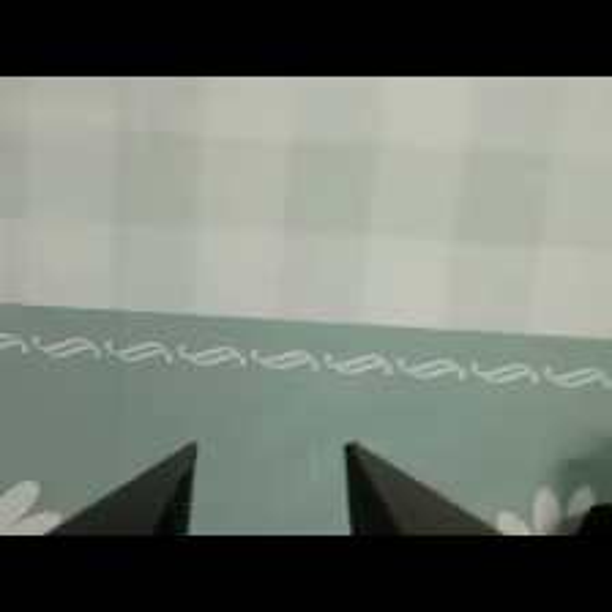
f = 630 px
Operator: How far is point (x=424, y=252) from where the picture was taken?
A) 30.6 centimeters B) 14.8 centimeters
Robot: A)
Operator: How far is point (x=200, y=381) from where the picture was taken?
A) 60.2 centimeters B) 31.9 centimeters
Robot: B)
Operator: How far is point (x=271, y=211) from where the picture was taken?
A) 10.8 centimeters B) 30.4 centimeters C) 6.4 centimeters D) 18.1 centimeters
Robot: B)
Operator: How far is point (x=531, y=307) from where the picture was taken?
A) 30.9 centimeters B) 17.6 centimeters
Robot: A)
